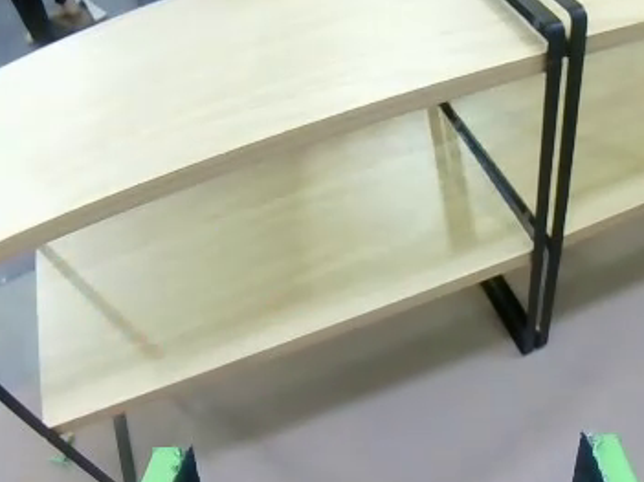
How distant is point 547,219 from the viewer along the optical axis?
459 mm

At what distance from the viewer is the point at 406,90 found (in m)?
0.348

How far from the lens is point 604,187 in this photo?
0.507 metres

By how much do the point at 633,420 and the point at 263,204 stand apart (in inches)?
15.12

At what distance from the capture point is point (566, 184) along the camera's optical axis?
17.05 inches

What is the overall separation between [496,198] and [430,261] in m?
0.082

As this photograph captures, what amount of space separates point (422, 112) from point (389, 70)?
258 millimetres

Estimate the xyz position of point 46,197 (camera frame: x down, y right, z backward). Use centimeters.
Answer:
(-2.6, -15.5, -35.4)

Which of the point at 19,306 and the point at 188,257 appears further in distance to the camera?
the point at 19,306

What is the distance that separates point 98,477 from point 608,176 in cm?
50.0

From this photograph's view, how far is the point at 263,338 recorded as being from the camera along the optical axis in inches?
18.90

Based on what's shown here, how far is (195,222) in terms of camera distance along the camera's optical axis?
1.878 ft

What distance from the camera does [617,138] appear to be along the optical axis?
0.539 m

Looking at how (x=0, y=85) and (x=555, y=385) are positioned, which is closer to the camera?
(x=0, y=85)

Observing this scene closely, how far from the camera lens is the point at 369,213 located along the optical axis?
0.538m

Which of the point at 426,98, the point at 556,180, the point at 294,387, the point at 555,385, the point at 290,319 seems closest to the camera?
the point at 426,98

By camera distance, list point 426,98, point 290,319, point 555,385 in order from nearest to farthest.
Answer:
point 426,98, point 290,319, point 555,385

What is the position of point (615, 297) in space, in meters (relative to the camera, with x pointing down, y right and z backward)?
(0.055, 0.293, -0.620)

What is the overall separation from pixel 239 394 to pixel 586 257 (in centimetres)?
38.1

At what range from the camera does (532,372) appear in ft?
1.933

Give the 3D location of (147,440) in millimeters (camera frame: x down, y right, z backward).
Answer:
(195, -174, -622)

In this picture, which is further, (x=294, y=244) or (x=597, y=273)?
(x=597, y=273)

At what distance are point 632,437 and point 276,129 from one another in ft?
1.378
